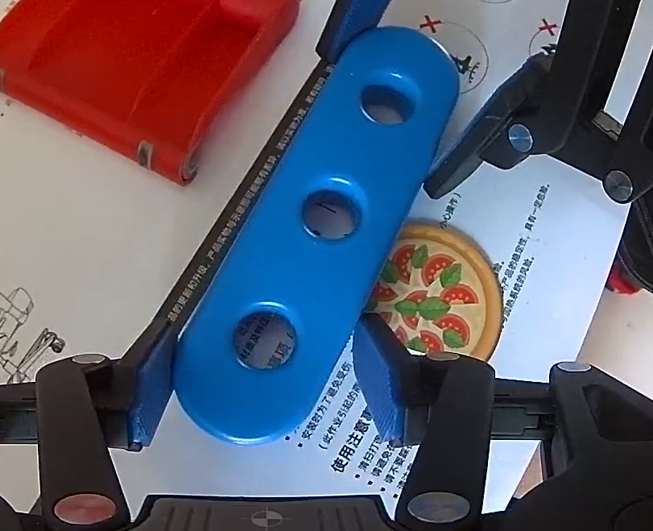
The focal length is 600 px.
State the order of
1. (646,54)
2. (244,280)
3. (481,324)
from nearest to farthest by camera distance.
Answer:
(244,280) → (481,324) → (646,54)

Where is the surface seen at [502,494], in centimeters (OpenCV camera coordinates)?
(5.0, 6.5, 15.7)

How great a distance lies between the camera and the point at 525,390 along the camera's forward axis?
0.105m

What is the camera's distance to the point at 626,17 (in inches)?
4.24

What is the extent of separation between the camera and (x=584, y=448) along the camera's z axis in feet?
0.245

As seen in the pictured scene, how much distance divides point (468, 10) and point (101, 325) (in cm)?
17.1

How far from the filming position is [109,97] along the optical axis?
184 mm

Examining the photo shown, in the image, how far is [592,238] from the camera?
182 mm

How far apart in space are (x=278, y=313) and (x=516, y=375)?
7.3 centimetres

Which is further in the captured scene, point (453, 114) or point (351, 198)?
point (453, 114)

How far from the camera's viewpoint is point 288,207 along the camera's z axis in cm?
16.0

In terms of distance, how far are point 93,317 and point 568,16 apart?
6.10 inches

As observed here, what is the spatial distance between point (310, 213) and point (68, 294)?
0.082 m

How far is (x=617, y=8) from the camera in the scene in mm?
104

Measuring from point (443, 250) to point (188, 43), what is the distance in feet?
0.353

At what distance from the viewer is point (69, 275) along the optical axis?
0.594 feet

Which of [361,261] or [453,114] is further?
[453,114]

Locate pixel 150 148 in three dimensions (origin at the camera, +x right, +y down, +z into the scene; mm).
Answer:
(-54, -36, 178)

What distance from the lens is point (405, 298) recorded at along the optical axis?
0.177 metres

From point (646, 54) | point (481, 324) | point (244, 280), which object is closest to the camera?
point (244, 280)

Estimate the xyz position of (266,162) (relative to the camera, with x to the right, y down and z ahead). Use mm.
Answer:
(-19, -33, 191)

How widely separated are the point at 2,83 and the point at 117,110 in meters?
0.054
